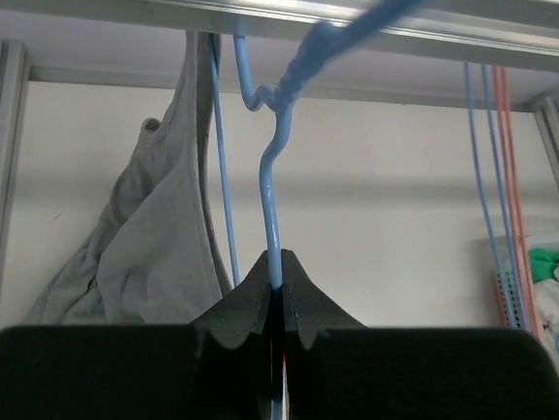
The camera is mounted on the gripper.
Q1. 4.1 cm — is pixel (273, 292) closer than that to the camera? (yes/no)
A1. no

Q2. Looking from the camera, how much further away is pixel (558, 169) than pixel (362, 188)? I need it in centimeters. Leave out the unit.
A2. 13.0

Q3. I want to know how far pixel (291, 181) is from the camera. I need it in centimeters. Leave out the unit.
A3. 63.2

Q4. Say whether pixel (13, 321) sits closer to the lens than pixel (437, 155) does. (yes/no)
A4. yes

